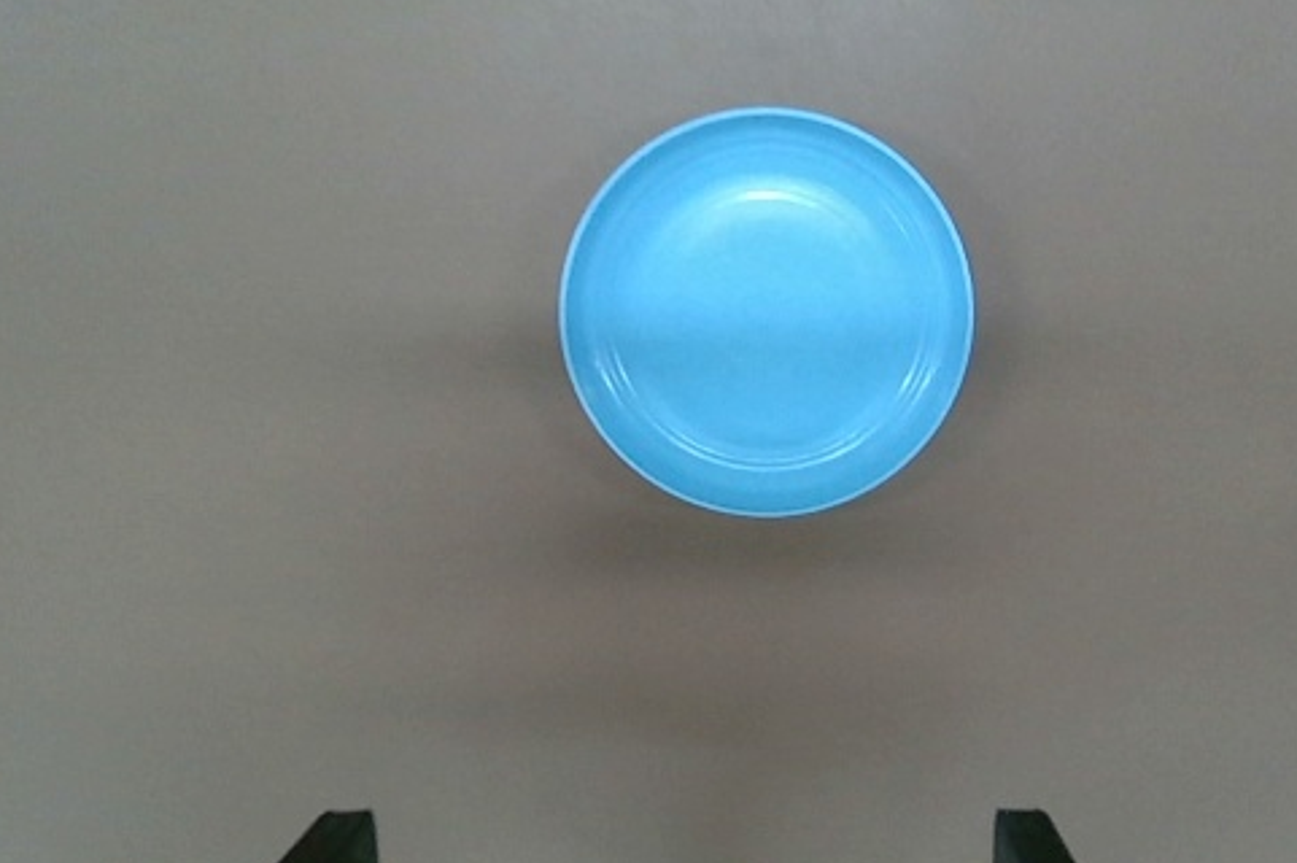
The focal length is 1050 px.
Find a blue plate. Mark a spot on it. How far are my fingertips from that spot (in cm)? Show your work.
Where the fingertips would meet: pixel (689, 833), depth ~ 16.4 cm
Blue plate: pixel (769, 308), depth ~ 51.4 cm
Ahead = object depth - fingertip depth = 51.4 - 16.4 = 35.0 cm
Right of the fingertips ~ 1.7 cm
Down from the fingertips ~ -12.6 cm
Total distance = sqrt(ahead**2 + right**2 + down**2) = sqrt(35.0**2 + 1.7**2 + (-12.6)**2) = 37.2 cm
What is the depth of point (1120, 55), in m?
0.486
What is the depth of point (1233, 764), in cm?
59.6
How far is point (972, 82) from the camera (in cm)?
49.0
